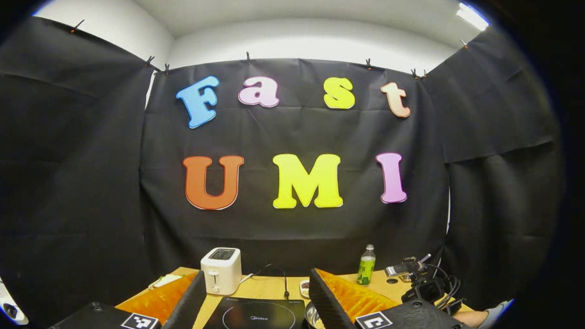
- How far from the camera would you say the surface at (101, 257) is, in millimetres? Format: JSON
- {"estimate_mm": 477}
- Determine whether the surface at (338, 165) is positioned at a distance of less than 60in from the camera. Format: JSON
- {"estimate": true}
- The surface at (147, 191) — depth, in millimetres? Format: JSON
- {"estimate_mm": 855}
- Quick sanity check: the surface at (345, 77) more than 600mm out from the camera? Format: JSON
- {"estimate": true}
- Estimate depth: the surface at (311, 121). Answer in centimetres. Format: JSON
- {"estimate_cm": 106.9}
